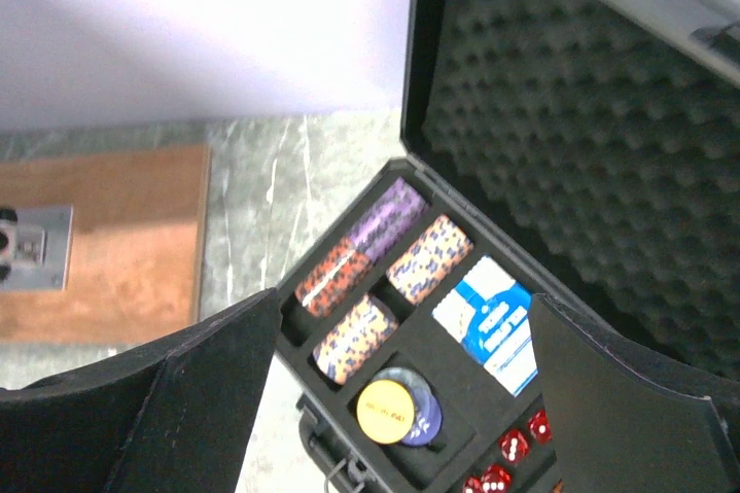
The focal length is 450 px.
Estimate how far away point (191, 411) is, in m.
0.09
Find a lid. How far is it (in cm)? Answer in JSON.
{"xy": [598, 128], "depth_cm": 25.3}
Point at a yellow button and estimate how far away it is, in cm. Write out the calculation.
Position in the image: (385, 403)
Edges: (385, 380), (385, 444)
Size in the image = 444 - 380 = 64 px
Physical size ≈ 5.0 cm
Depth = focal length · physical size / size in the image = 450 · 5.0 / 64 = 35.2 cm
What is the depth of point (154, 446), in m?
0.08
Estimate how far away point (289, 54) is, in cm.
38.6
